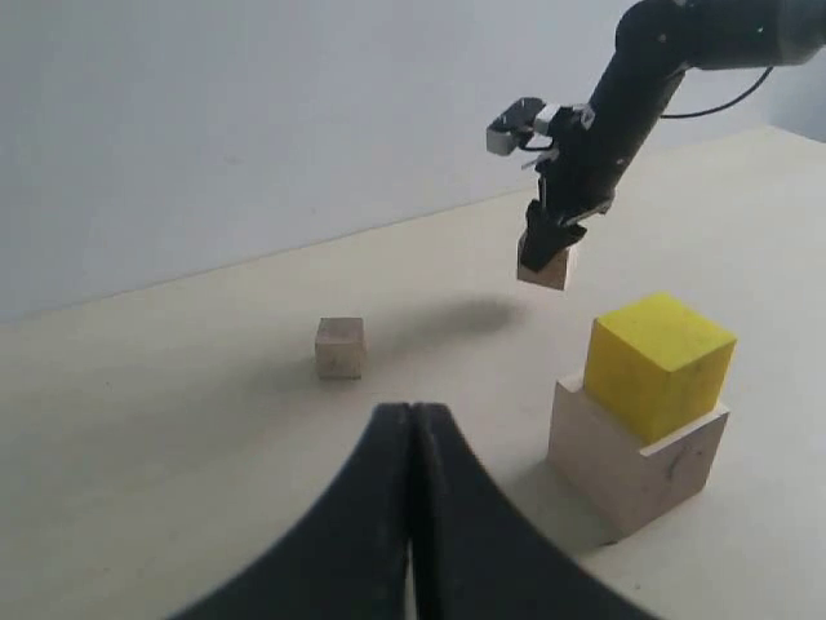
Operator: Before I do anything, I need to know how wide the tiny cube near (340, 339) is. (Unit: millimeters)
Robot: Best guess: 44 millimeters.
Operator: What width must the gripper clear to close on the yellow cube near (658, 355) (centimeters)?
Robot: Approximately 9 centimeters.
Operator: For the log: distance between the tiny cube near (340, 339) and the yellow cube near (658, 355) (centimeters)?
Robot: Best guess: 28 centimeters.
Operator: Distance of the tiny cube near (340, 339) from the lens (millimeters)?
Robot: The tiny cube near (340, 339) sits about 556 millimeters away.
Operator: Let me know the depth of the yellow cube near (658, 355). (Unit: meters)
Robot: Around 0.37 meters.
